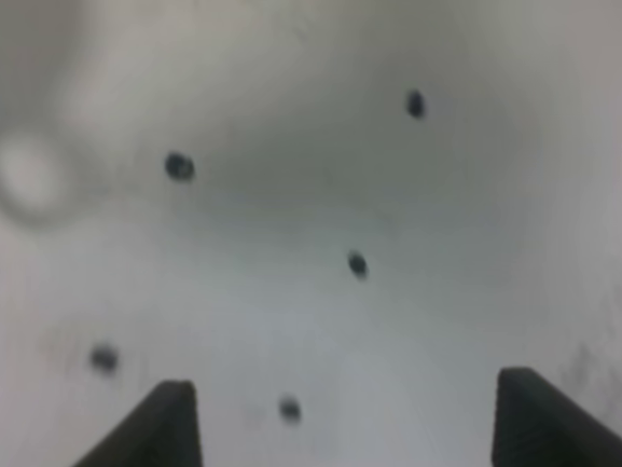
Query: How far does the camera sit from the handle @ 25,173? (Unit: centimetres)
Result: 21.5
Query: Please tell me the depth of the spot at pixel 28,28 as seen from the camera. (Unit: centimetres)
Result: 21.0
Query: Where along the depth axis is the spot at pixel 87,239, counting from the camera? (Unit: centimetres)
Result: 22.4
Query: the depth at the spot at pixel 261,315? (Unit: centimetres)
Result: 24.7
